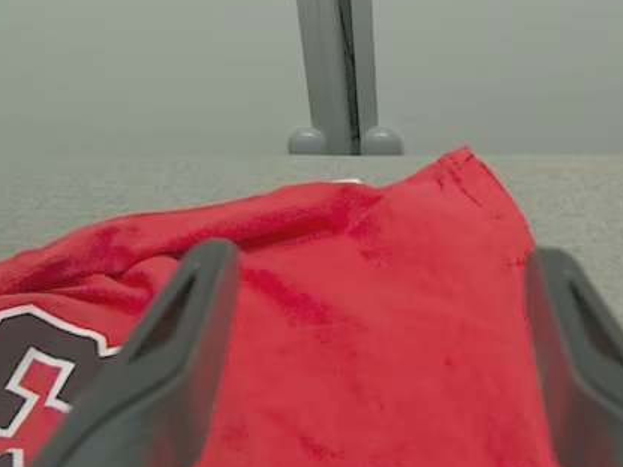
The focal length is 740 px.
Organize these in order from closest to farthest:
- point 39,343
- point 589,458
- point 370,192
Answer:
point 589,458
point 39,343
point 370,192

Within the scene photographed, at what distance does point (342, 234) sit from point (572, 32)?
1.275 feet

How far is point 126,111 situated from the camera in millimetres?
715

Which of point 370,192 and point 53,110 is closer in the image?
point 370,192

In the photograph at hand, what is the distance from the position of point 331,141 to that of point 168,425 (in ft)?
2.027

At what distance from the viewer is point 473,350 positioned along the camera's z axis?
230 millimetres

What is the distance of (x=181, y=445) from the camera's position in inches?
3.43

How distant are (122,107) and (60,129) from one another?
0.238ft

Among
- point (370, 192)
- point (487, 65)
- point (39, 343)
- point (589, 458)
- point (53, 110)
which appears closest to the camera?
point (589, 458)

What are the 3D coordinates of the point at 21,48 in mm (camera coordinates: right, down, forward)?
(-264, -171, 700)

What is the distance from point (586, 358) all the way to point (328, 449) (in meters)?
0.139

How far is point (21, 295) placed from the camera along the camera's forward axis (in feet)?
0.852

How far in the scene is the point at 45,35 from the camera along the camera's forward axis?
2.255 ft

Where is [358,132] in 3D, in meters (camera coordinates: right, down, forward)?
(0.045, -0.097, 0.692)

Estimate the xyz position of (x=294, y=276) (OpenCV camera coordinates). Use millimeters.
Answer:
(-6, 16, 279)

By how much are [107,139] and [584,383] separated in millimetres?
703

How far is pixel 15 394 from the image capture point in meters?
0.230

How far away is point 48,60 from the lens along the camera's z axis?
70.1 centimetres

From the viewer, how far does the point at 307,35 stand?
640mm

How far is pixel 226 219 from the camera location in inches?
11.75

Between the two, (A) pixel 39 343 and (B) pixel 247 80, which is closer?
(A) pixel 39 343

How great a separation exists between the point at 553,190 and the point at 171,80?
0.441 metres
